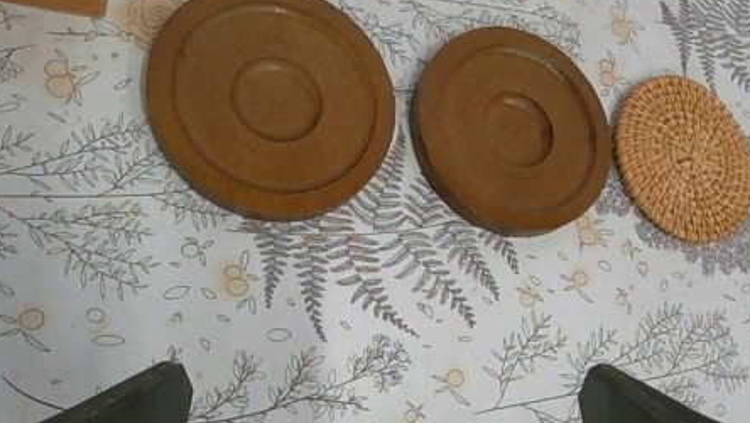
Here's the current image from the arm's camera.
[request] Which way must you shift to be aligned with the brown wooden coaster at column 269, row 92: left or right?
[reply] That's left.
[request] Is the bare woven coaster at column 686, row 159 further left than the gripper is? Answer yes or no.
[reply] No.
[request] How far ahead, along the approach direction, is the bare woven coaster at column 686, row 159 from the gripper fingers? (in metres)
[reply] 0.213 metres from the fingertips.
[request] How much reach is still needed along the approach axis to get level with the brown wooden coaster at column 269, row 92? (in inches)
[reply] 6.9 inches from the fingertips.
